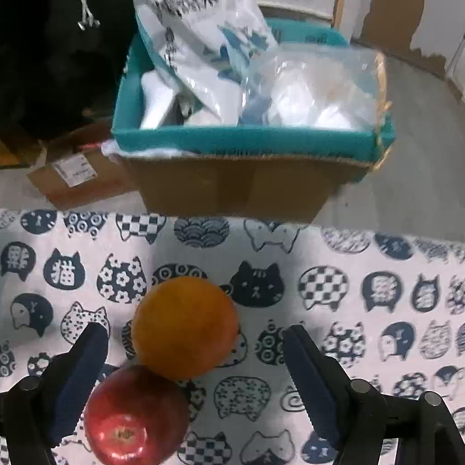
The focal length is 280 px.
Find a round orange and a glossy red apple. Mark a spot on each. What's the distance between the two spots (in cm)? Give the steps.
Round orange: at (186, 326), depth ≈ 14.4 cm
Glossy red apple: at (134, 419), depth ≈ 13.4 cm
Gap across the image ≈ 6.1 cm
Depth gap = 14.4 − 13.4 = 1.0 cm
Total distance = √(gap across the image² + depth gap²) = √(6.1² + 1.0²) = 6.2 cm
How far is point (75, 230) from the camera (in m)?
0.214
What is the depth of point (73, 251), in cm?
21.3
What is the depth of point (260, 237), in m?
0.199
